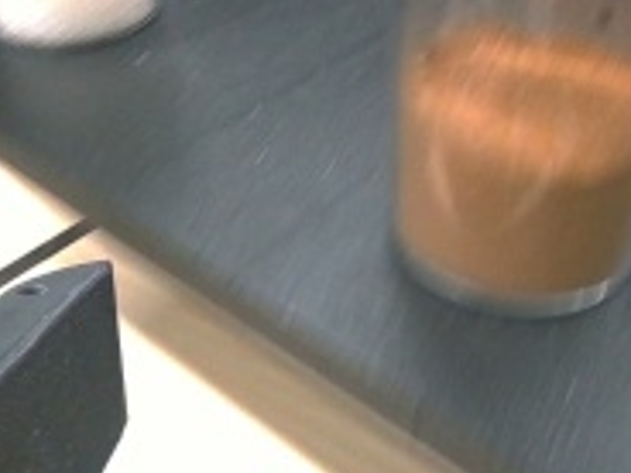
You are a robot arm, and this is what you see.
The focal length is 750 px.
Say the depth of the brown-powder jar at (546, 94). Give it in cm. Just the number. 18.3
From where this photo was taken, how far away is the surface at (594, 419), in cm? Just the number. 18.4
Please tell me the depth of the surface at (234, 179) as seen from the camera. Give it in cm. Just the number. 25.9
How far is the surface at (197, 128) from me, looking through this camera, in cm? Just the number. 28.3
Find the distance between the surface at (629, 8) and the camera. Give it in cm. Just the number. 17.3
camera to the surface at (622, 101) distance pls
Give it in cm. Just the number. 18.4
Could you work out the distance between the surface at (468, 207) and the brown-powder jar at (546, 94), in cm? Just the number. 3.8
